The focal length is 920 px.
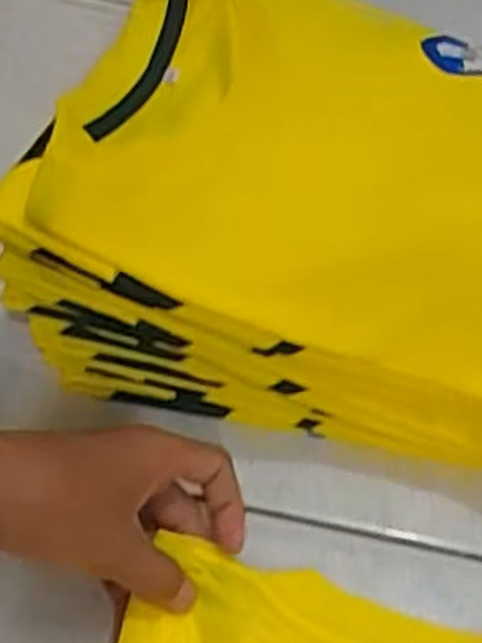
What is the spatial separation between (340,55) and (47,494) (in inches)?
11.27

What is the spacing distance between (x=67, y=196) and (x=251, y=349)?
117mm

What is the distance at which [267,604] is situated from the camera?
46.4cm

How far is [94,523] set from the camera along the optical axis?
414mm

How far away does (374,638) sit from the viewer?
0.462 meters

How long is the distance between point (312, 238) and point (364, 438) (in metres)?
0.122

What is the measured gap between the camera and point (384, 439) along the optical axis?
1.674ft

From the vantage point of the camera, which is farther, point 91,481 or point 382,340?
point 382,340

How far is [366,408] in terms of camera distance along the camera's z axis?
0.493 metres

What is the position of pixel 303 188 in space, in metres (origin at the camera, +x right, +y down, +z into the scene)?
(0.032, -0.068, 0.468)

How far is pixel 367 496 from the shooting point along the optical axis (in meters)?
0.510

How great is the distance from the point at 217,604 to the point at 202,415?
0.111m

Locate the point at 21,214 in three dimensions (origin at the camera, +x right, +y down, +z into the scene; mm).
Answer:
(-101, -50, 438)

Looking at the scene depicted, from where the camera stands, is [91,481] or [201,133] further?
[201,133]

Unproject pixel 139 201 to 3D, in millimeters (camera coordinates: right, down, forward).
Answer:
(-48, -58, 447)

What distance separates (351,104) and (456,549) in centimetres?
24.7

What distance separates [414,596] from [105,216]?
0.249 meters

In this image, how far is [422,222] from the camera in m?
0.477

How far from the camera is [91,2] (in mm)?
745

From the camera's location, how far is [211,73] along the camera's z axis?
50.3 cm

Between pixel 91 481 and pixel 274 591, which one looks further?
pixel 274 591
